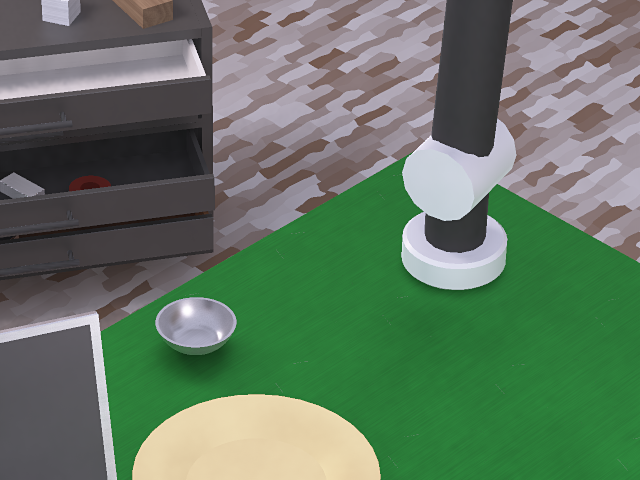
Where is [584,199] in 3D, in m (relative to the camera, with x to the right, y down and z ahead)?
(0.460, -0.070, 4.496)

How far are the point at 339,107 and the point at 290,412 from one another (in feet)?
7.200

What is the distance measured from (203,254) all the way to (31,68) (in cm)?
45.8

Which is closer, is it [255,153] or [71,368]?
[71,368]

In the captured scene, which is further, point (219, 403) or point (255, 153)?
point (255, 153)

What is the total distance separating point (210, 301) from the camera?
2.681 meters

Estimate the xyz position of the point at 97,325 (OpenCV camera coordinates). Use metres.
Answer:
(-0.204, 0.078, 2.368)

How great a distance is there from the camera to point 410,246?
275.2cm

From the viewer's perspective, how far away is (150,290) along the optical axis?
426.3 cm

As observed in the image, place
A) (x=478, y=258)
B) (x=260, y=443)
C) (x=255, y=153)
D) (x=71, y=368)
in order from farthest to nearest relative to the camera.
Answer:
(x=255, y=153) → (x=478, y=258) → (x=260, y=443) → (x=71, y=368)

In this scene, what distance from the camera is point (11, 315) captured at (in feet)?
13.785

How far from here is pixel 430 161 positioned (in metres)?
2.671

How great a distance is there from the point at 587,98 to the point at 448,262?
6.811 ft

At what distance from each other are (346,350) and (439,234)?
0.565 ft

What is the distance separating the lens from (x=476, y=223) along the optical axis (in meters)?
2.728

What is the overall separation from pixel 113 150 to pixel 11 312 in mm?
312

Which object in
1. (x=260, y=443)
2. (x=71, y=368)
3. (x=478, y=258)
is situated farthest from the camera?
(x=478, y=258)

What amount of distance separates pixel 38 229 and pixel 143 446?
154.8cm

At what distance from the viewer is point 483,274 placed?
8.993ft

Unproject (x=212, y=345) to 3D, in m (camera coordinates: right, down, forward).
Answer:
(-0.109, 0.107, 2.622)

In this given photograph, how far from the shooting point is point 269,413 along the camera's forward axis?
255.9 cm

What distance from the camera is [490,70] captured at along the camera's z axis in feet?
8.554
